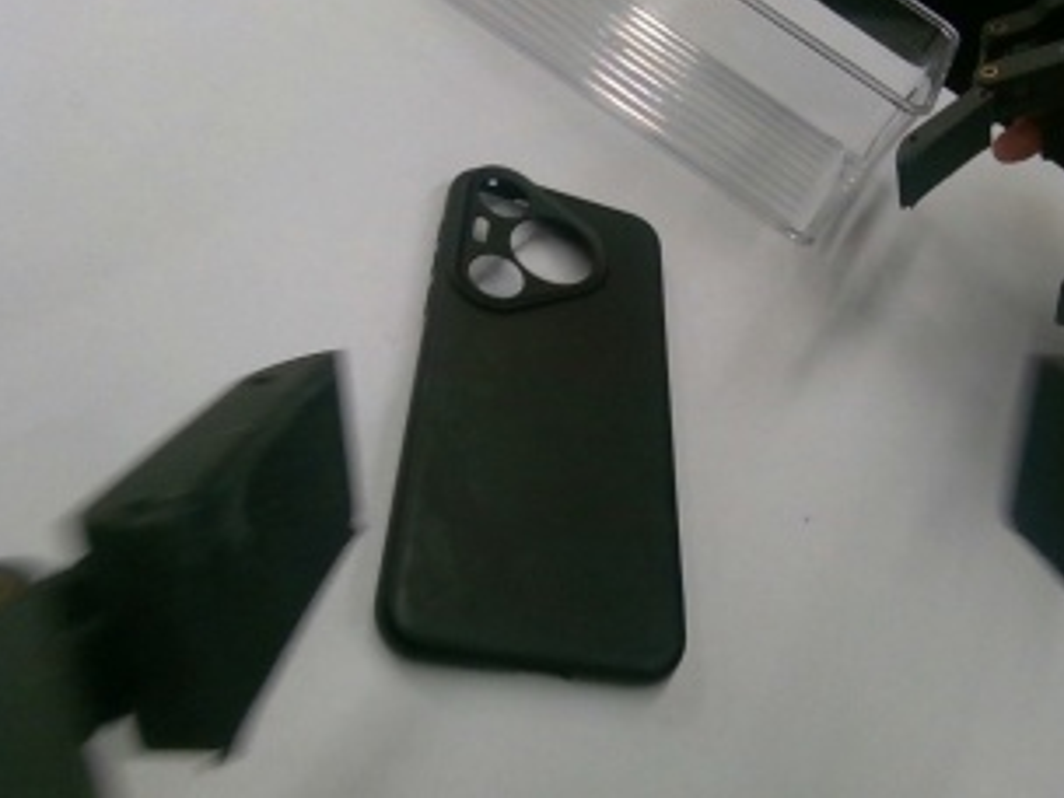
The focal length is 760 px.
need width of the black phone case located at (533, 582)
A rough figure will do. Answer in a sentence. A gripper closing on the black phone case located at (533, 582) needs an opening of about 8 cm.
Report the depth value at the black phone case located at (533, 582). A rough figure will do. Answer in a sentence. The distance from the camera to the black phone case located at (533, 582) is 19 cm.
